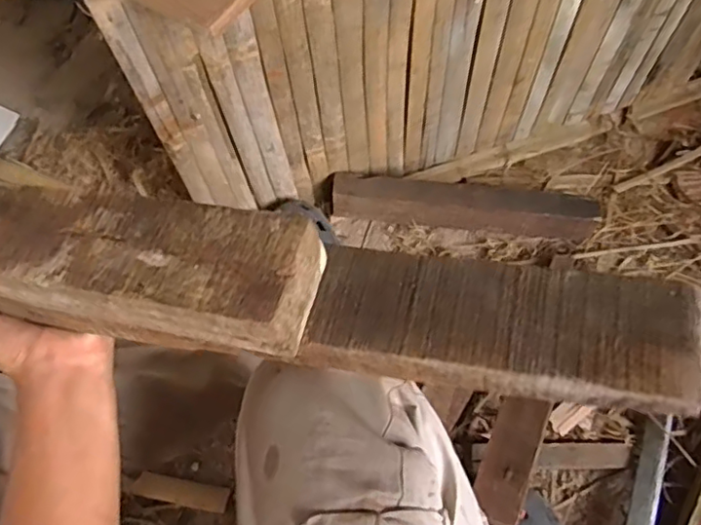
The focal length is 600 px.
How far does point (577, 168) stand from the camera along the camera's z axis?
2.992ft

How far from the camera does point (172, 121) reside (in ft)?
2.175

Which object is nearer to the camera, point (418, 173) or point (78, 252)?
point (78, 252)

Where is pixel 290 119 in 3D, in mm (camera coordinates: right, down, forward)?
(-73, -173, 725)

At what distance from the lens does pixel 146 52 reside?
0.579 metres

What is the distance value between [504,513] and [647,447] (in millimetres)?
219

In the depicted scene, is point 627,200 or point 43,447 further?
point 627,200

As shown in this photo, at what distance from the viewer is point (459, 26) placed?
0.669 meters

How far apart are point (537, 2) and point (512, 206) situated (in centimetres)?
26.3

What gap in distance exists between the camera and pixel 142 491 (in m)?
0.749

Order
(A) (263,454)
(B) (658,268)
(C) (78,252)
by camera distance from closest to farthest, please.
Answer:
(C) (78,252), (A) (263,454), (B) (658,268)

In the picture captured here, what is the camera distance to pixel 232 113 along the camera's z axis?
679mm

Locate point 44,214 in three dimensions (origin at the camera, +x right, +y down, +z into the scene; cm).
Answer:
(-16.5, -2.6, 32.4)

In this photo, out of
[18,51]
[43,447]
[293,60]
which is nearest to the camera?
[43,447]

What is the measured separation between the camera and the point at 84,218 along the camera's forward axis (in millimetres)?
316

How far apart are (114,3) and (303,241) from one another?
0.381m

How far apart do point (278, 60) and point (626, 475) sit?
64.1cm

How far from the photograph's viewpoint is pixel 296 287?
0.277 metres

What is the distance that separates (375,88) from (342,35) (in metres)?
0.097

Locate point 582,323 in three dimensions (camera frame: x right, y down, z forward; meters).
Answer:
(0.104, 0.027, 0.269)

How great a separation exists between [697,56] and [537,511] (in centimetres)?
67.3

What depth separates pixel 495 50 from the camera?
28.51 inches

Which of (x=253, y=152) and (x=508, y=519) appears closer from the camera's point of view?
(x=508, y=519)
